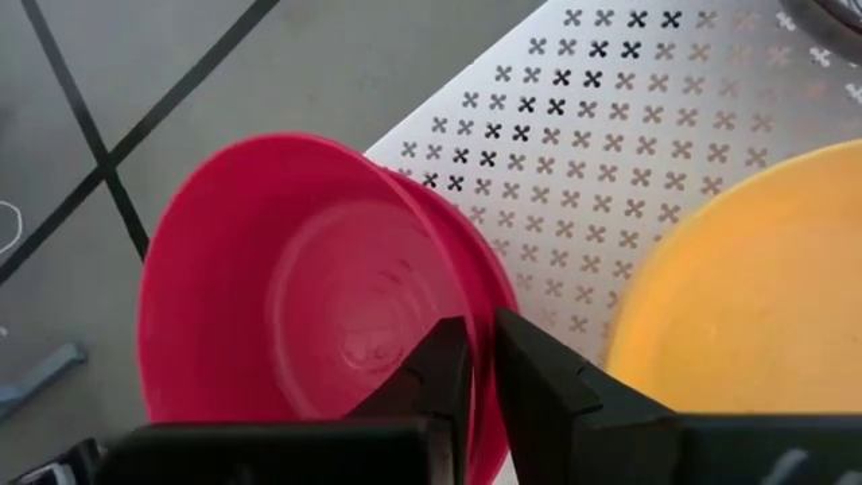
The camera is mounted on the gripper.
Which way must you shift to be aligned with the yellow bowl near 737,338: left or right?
Right
